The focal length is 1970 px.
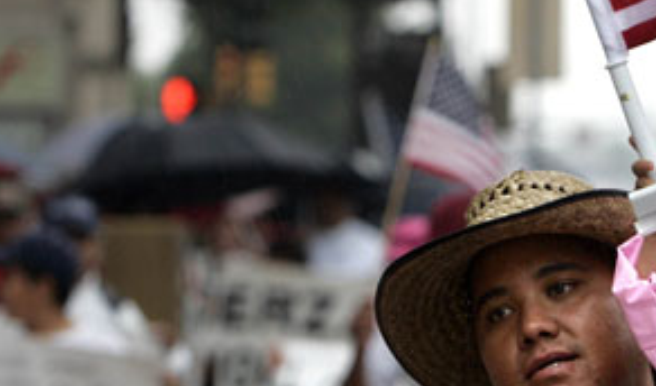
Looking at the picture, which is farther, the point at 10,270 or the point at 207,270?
the point at 207,270

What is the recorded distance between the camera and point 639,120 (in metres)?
3.08

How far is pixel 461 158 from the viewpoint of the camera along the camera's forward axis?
326 inches

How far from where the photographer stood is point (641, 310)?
9.02ft

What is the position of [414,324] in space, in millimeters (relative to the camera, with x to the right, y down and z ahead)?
(147, 223, 3346)

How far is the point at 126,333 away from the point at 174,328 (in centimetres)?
173

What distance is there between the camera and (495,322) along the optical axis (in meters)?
3.09

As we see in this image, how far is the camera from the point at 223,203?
14.2 metres

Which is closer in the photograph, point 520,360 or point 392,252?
point 520,360

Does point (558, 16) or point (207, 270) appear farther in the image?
point (558, 16)

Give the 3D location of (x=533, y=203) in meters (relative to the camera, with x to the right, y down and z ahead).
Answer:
(0.31, 0.02, 3.02)

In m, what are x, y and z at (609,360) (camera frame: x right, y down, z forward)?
(0.43, 0.25, 2.96)

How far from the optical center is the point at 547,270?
3.04 metres

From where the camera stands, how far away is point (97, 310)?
8347 mm

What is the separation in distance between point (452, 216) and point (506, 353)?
283cm

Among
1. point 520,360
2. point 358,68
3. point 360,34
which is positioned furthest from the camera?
point 360,34

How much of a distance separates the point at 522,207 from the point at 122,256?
7249 mm

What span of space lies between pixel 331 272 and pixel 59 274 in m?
6.24

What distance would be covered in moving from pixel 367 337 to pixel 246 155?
5.19 metres

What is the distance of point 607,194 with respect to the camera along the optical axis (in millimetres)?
3026

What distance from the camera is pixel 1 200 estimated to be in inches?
450

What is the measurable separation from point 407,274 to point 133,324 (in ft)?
18.0

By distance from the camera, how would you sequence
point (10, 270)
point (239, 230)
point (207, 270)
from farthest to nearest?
point (239, 230)
point (207, 270)
point (10, 270)
